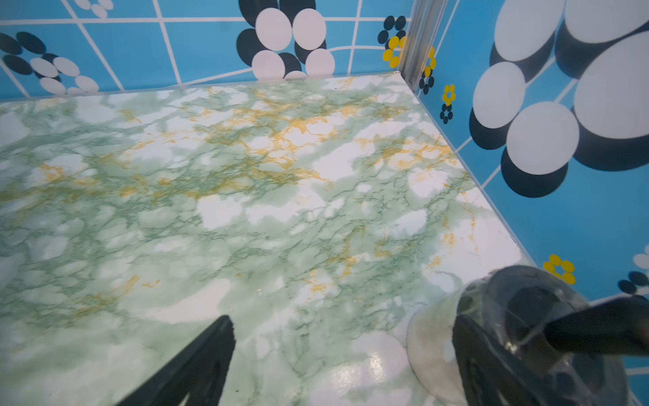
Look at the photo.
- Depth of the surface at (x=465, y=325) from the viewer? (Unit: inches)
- It's 3.3 inches away.
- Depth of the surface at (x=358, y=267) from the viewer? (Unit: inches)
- It's 8.8 inches away.
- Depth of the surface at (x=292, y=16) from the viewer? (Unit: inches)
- It's 14.5 inches away.
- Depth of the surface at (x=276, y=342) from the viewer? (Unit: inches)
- It's 7.2 inches away.
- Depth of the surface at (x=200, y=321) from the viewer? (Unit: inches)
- It's 7.3 inches away.
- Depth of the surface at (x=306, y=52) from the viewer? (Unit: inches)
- It's 16.2 inches away.
